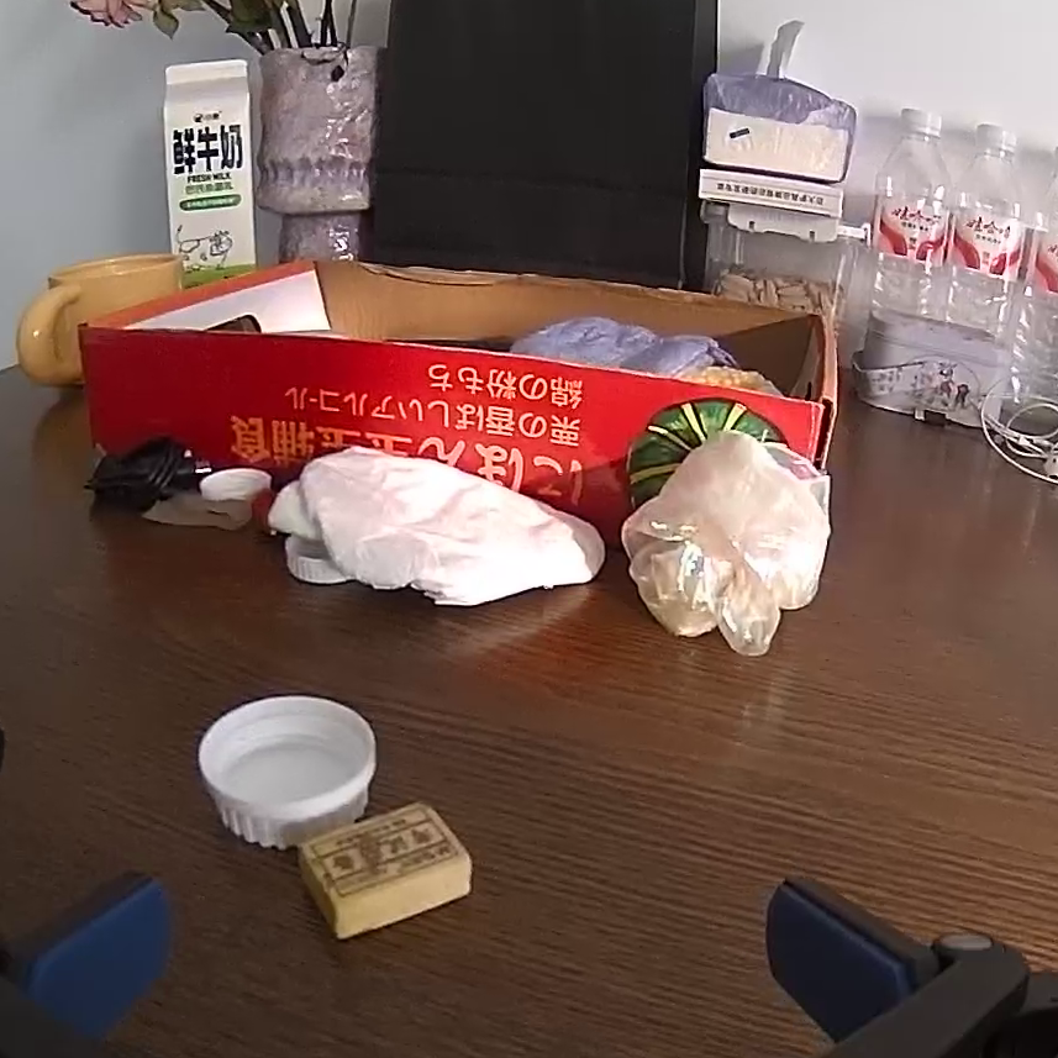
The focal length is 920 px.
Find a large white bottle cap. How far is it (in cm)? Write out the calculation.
Location: (288, 768)
Edge pixels: (211, 799), (374, 732)
Span in the image = √((374 - 211)² + (799 - 732)²) = 176 px
Real span ≈ 4.1 cm
Distance from the camera = focal length · real span / span in the image = 920 · 4.1 / 176 = 21.4 cm
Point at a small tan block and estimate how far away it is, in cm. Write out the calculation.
Location: (384, 868)
Edge pixels: (312, 896), (460, 842)
Span in the image = √((460 - 312)² + (896 - 842)²) = 158 px
Real span ≈ 3.3 cm
Distance from the camera = focal length · real span / span in the image = 920 · 3.3 / 158 = 19.2 cm
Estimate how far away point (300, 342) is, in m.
0.34
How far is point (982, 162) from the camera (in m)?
0.55
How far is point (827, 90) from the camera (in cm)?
58.3
